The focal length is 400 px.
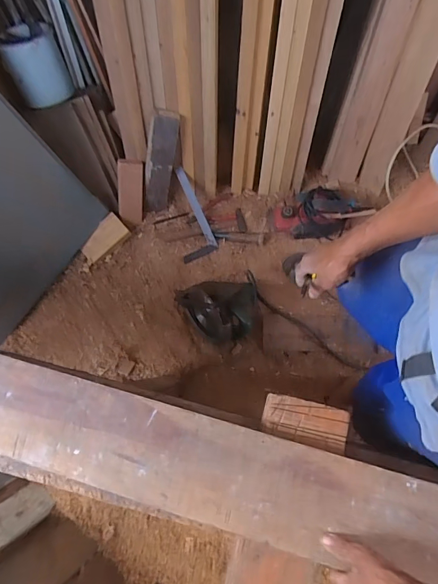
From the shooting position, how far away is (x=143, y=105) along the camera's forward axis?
3.760 feet

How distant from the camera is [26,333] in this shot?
1252mm

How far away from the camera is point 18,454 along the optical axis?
0.637 m

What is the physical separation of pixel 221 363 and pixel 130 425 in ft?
2.150

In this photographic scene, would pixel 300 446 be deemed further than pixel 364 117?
No

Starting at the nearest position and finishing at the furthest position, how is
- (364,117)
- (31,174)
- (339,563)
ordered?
1. (339,563)
2. (31,174)
3. (364,117)

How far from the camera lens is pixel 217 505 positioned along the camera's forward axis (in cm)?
59.1

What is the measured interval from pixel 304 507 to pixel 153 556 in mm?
654

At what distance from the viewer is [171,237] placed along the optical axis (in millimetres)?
1374

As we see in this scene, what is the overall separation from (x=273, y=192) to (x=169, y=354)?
67.6cm

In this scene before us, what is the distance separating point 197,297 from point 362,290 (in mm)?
546

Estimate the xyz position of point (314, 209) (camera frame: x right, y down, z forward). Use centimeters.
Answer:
(30.6, -26.5, 127.1)

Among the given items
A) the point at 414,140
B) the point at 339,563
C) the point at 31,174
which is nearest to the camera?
the point at 339,563

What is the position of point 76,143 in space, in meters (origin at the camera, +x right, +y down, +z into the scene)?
(-0.447, -0.464, 1.244)

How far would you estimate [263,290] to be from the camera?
1347 mm

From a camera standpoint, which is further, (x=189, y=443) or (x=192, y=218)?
(x=192, y=218)

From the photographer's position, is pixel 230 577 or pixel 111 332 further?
pixel 111 332

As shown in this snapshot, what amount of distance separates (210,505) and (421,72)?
1.317 meters

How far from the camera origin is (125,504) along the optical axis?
63.7 cm

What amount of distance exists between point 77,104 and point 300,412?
1.101 meters

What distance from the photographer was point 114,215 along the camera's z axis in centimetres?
134.9

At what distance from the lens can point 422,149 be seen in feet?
4.775

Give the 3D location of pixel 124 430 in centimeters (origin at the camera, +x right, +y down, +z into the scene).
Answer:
(-14.9, 22.0, 63.2)
